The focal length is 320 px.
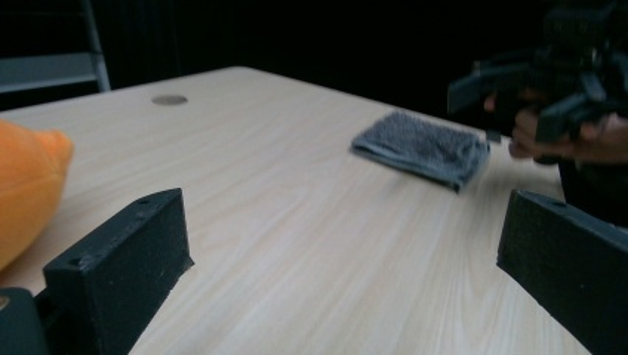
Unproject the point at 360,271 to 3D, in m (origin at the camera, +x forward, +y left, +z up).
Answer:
(0.228, -0.034, -0.067)

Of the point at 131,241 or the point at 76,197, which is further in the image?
the point at 76,197

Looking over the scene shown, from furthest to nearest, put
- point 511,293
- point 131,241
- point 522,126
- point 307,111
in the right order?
point 307,111
point 522,126
point 511,293
point 131,241

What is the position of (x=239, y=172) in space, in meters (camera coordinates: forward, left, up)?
(0.325, 0.074, 0.005)

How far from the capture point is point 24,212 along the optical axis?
0.567ft

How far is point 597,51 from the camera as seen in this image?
25.7 centimetres

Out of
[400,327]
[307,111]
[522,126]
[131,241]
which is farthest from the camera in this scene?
[307,111]

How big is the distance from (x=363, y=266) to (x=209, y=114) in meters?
0.319

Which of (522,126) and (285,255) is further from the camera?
(522,126)

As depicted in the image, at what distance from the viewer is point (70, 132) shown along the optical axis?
1.172 ft

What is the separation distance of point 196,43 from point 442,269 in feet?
4.888

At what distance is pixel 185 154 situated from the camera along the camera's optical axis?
34.2 cm

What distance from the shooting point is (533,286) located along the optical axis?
0.255 ft

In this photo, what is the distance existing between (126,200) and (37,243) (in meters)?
0.065

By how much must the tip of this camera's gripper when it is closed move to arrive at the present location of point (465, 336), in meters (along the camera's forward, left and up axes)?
(0.079, -0.082, -0.090)

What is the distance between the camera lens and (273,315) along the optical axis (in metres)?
0.190

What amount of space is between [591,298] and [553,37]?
0.971ft

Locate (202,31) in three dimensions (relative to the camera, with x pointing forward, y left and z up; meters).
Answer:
(1.404, 0.485, 0.640)

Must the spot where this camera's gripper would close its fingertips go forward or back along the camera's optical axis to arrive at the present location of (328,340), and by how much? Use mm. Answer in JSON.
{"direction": "forward", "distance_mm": 68}

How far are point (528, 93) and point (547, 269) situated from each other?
0.924 ft

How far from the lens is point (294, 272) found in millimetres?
220

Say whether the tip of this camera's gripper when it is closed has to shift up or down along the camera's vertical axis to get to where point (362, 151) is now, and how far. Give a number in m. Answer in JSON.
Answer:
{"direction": "up", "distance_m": 0.037}

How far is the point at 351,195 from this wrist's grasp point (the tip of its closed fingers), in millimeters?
200

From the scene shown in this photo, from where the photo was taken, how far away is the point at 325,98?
22.47 inches

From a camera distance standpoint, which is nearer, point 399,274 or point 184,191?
point 399,274

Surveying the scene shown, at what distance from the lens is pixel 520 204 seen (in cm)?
8.1

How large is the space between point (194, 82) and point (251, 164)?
12.40 inches
